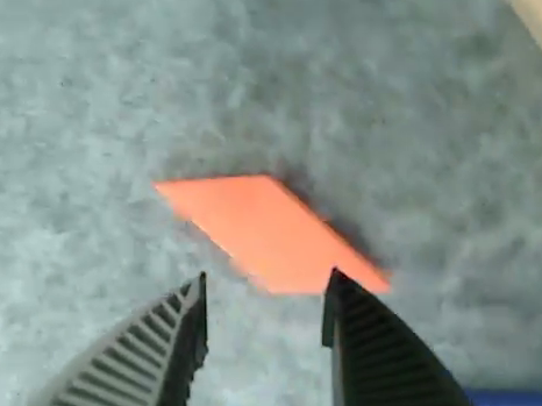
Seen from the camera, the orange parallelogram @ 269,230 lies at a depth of 6.2 in.
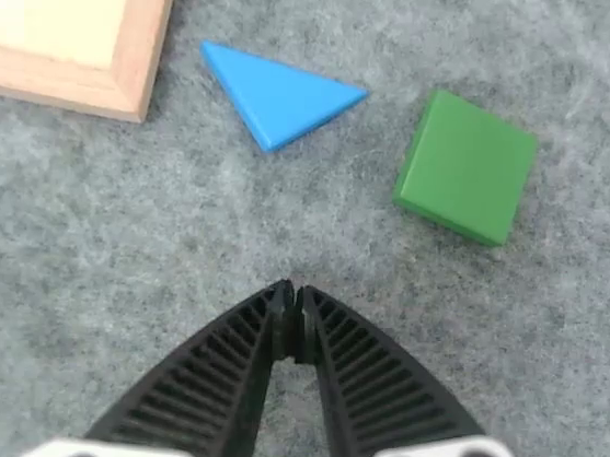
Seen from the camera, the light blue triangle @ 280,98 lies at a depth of 5.4 in.
